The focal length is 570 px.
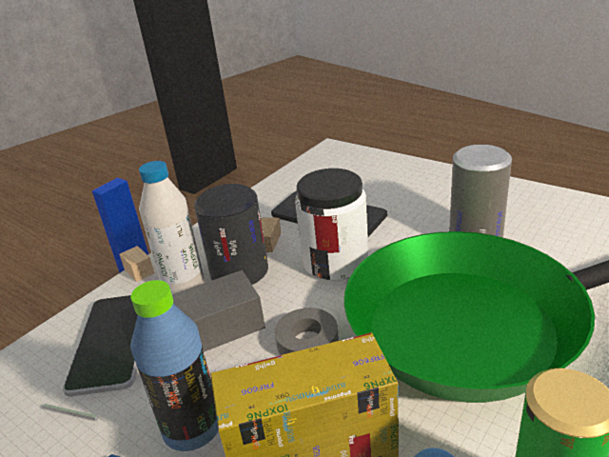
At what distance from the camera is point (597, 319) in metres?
0.59

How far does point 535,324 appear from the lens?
0.58m

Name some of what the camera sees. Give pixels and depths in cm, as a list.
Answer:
- jar (331, 222): 63.4 cm
- can (480, 189): 64.8 cm
- phone (104, 349): 60.9 cm

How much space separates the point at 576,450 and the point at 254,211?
0.41 meters

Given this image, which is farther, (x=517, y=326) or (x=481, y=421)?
(x=517, y=326)

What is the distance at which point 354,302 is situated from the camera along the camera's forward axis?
0.60m

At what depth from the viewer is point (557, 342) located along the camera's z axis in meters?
0.56

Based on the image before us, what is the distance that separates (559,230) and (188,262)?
47.0 cm

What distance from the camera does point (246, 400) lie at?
0.42 metres

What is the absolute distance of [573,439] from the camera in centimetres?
33.1

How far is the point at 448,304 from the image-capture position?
24.54 inches

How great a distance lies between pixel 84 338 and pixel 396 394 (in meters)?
0.37

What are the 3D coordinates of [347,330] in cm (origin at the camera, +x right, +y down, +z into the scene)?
(4.7, 11.0, 60.9)

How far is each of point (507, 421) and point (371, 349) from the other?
0.15m

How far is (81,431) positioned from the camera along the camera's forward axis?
1.736 ft

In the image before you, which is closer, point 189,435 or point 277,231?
point 189,435

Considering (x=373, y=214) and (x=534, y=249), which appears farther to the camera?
(x=373, y=214)

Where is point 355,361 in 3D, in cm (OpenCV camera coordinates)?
(4.0, 10.4, 44.5)
